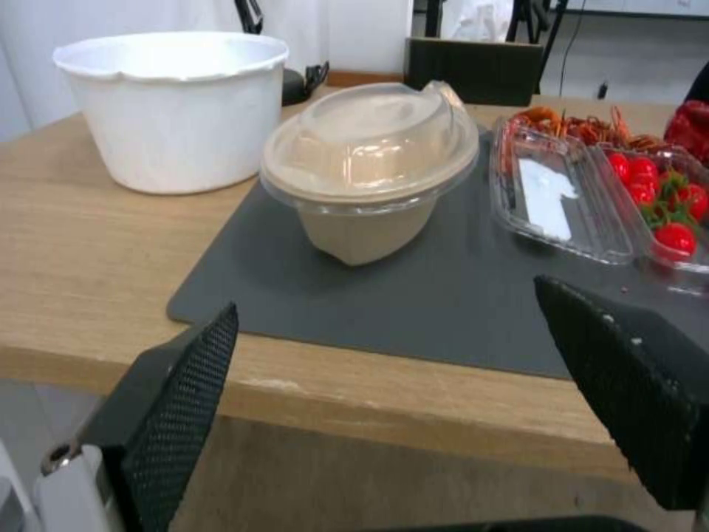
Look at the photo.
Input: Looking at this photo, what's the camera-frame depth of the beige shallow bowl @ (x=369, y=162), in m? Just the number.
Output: 0.231
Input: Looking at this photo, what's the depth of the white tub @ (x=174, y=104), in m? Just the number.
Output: 0.311
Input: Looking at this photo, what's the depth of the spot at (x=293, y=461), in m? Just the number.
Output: 1.054
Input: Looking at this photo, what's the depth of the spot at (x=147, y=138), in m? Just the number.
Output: 0.325
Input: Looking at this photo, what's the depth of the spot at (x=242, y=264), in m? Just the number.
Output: 0.282
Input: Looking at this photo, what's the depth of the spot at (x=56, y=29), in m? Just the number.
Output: 0.780
